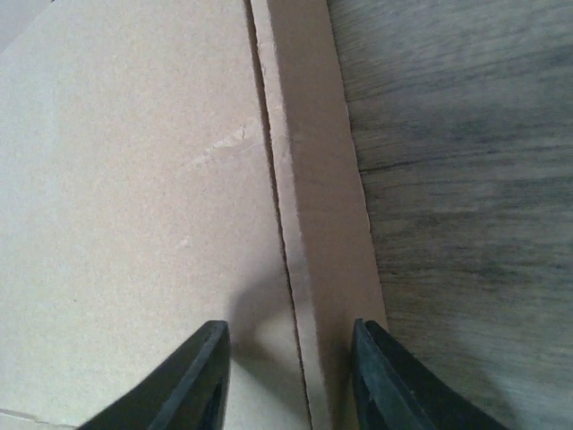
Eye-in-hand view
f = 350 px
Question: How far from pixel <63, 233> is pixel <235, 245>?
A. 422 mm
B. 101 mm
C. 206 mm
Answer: B

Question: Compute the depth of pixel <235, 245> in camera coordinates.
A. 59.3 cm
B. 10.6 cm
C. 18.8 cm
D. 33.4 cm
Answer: B

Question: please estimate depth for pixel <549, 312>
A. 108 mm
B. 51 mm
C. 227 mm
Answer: A

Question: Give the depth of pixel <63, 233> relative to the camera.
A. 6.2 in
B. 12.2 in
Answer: A

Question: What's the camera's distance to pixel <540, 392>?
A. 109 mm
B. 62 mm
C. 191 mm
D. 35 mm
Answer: A

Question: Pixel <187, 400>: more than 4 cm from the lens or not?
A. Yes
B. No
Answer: A

